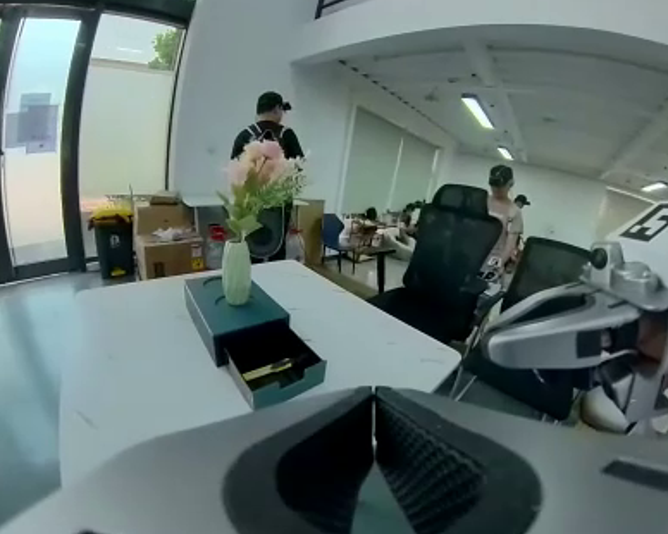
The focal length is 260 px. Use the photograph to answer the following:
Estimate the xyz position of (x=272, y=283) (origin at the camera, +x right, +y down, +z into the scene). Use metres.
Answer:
(-0.188, 0.050, 0.799)

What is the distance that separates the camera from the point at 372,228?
4.59 metres

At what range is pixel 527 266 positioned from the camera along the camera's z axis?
1156 millimetres

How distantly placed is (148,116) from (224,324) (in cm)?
291.8

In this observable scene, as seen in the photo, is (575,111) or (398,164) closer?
(575,111)

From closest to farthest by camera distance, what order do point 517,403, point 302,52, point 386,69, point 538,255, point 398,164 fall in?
point 538,255
point 517,403
point 302,52
point 386,69
point 398,164

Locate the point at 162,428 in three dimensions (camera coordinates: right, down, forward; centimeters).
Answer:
(-24.4, 22.1, 30.5)

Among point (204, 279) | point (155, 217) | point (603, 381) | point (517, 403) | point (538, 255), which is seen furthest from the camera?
point (155, 217)

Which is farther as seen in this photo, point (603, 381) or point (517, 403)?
point (517, 403)

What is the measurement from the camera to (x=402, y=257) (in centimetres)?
469.1

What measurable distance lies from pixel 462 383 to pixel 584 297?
158.2 centimetres

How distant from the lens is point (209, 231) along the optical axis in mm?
2318

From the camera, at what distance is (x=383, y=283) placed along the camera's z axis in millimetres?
1583

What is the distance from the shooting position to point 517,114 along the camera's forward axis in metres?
3.02

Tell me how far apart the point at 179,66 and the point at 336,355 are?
123.60 inches

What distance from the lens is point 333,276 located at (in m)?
3.58

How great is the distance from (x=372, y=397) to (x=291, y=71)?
11.757 ft

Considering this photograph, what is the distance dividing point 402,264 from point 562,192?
11.564ft

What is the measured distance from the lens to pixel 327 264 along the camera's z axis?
4.04 metres

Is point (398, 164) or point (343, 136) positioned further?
point (398, 164)

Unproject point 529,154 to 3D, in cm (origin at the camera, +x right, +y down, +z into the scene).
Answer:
(378.9, -226.2, 399.9)

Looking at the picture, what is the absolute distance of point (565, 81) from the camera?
67.63 inches

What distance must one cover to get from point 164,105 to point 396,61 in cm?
266.7
